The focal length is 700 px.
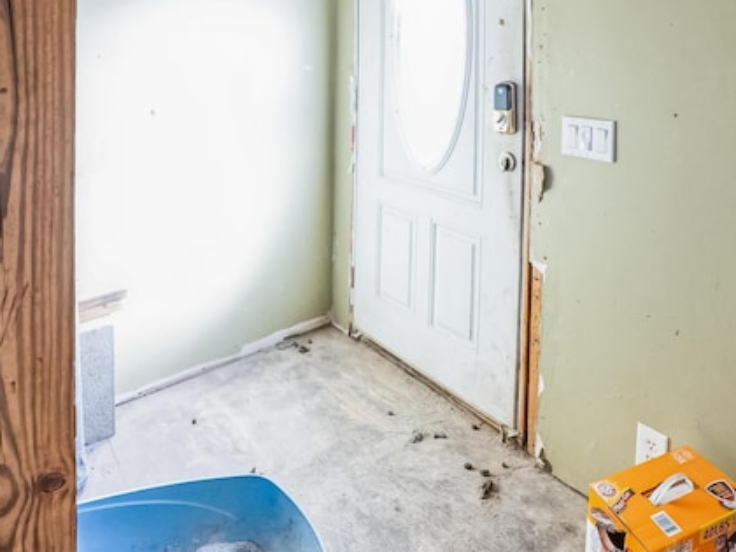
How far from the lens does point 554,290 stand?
2.12m

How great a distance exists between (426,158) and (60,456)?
2.19 metres

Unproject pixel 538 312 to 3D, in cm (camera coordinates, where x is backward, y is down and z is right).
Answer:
(-220, 11, 54)

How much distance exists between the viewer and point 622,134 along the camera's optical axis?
5.96 ft

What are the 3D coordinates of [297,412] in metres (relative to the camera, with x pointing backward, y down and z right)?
(-2.60, 0.50, -0.26)

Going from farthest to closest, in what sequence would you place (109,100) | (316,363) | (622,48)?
(316,363) → (109,100) → (622,48)

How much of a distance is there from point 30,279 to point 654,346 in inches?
65.3

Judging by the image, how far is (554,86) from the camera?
201cm

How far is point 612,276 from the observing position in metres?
1.92

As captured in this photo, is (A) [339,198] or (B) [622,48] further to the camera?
(A) [339,198]

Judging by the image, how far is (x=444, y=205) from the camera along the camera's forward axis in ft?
8.44

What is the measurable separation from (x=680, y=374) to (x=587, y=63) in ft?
2.82

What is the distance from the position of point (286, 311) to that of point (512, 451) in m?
1.25

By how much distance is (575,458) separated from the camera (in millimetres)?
2126

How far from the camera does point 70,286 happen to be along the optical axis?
0.56 m

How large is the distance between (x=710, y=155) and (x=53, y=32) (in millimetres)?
1521

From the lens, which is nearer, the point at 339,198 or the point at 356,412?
the point at 356,412

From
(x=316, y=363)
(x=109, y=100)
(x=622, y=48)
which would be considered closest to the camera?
(x=622, y=48)

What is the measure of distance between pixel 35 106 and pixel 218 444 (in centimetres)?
203

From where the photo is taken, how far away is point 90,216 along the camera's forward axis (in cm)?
243

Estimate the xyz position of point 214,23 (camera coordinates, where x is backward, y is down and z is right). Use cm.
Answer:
(-263, -97, -59)

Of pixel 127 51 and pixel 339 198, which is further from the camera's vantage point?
pixel 339 198

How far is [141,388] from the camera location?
272 cm
